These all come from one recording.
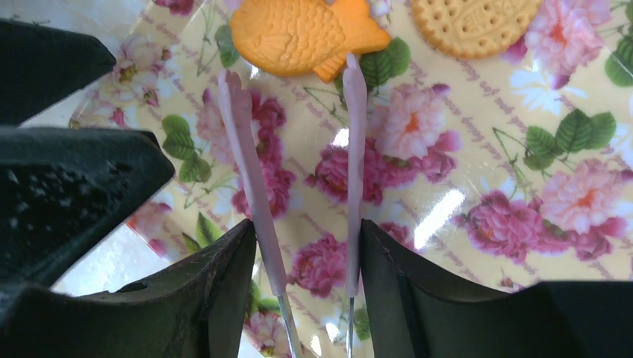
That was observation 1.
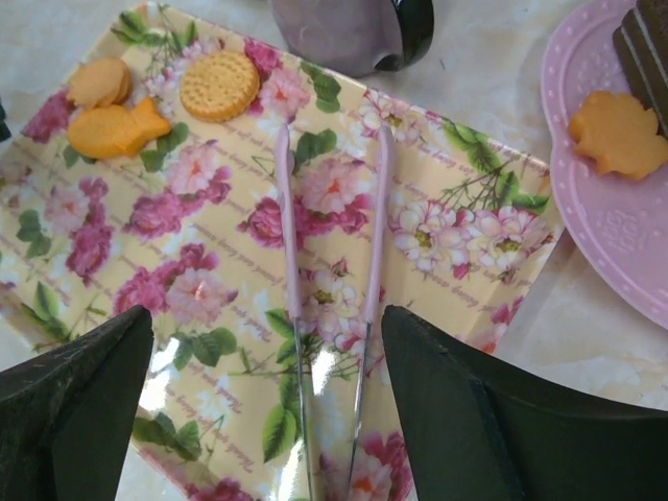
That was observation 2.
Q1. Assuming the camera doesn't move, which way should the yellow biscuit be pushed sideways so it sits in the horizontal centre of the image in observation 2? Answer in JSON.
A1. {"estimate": "right"}

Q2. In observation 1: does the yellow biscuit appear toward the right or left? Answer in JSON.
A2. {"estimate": "right"}

